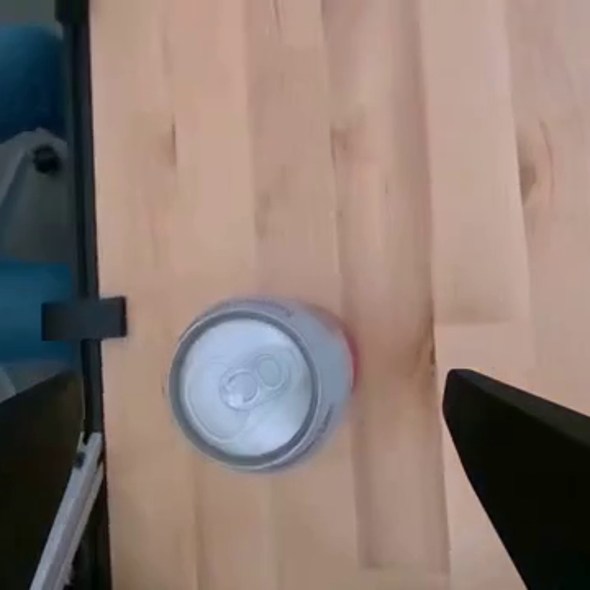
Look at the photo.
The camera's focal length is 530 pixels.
(1) Is the can less than 3 cm away from the gripper tips or not?
Solution: No
